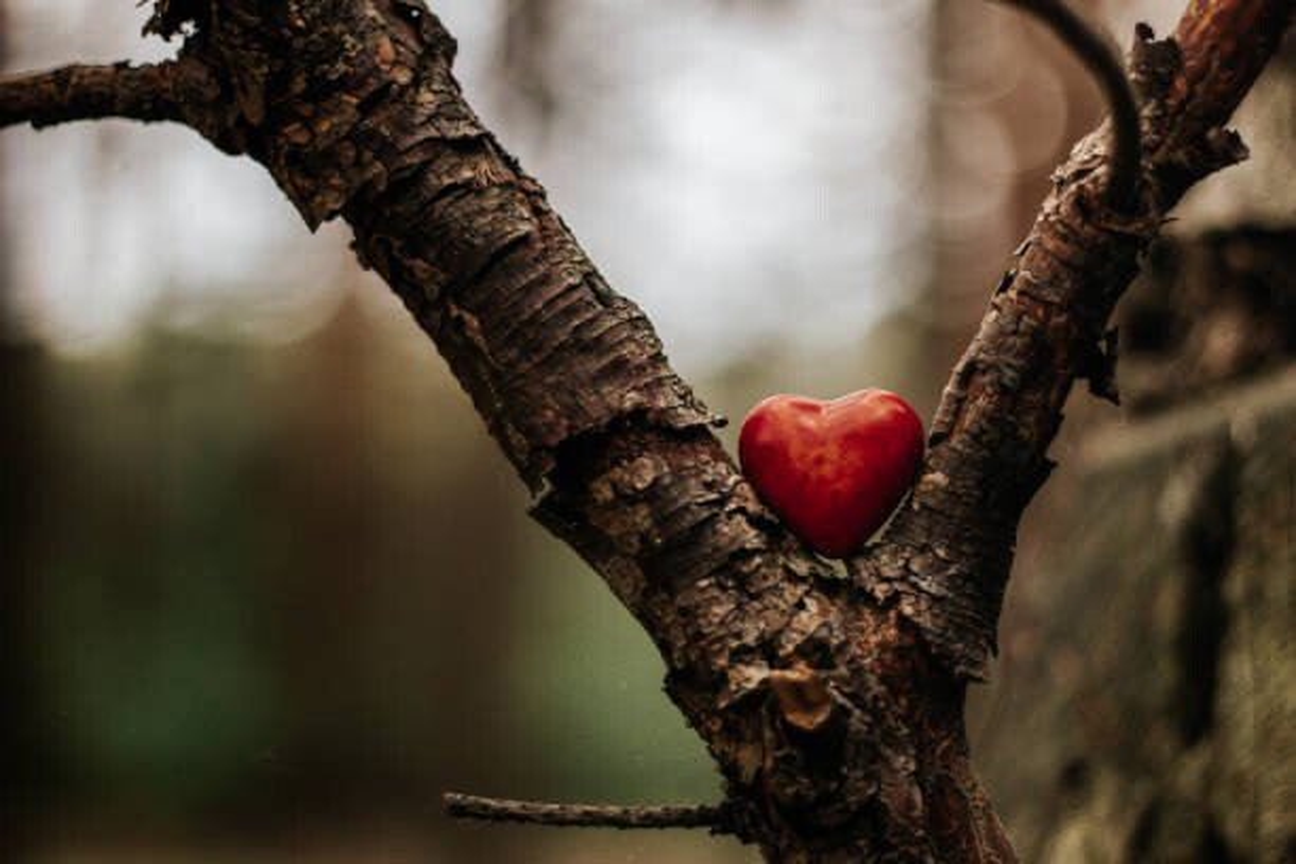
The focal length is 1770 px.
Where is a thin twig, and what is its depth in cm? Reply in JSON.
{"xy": [587, 814], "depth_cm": 37.5}
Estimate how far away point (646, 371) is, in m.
0.38
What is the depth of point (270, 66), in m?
0.38
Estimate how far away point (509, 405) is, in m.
0.37
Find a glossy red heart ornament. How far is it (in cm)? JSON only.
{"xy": [833, 462], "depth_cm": 39.5}
